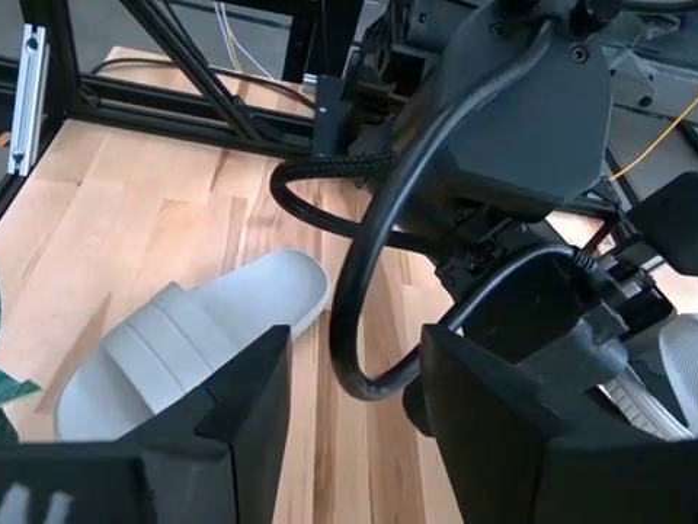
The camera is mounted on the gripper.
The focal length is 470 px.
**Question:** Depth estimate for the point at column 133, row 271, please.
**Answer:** around 43.8 cm

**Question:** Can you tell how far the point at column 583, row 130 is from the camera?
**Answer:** around 16.1 cm

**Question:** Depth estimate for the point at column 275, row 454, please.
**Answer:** around 8.4 cm

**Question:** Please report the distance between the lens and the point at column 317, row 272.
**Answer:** around 45.8 cm

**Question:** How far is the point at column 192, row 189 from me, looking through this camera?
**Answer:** around 52.8 cm

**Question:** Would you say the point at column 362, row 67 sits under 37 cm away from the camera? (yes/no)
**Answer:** no

